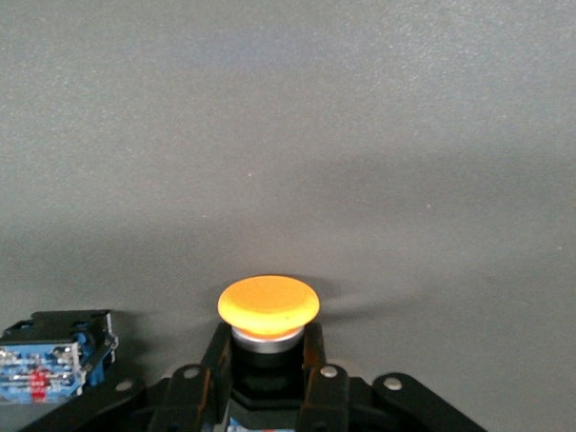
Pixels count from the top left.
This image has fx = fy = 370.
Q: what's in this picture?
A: a black gripper at the bottom edge with a yellow-orange-capped button between its fingers, over a plain grey surface, with a blue and black part off to the left.
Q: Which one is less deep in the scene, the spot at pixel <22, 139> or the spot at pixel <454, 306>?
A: Of the two, the spot at pixel <22, 139> and the spot at pixel <454, 306>, the one nearest the camera is the spot at pixel <22, 139>.
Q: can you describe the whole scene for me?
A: the view is mostly a plain, slightly speckled grey surface with some soft shadows. at the bottom, black gripper fingers with visible screws surround a button with a bright yellow-orange cap and a silvery collar. in the lower left there's a blue and black object with shiny metal bits and a touch of red, partly cut off by the frame.
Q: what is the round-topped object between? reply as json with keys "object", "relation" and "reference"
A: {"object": "yellow-orange-capped button", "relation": "between", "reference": "black gripper fingers"}
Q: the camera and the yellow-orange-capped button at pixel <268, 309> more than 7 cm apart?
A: Yes.
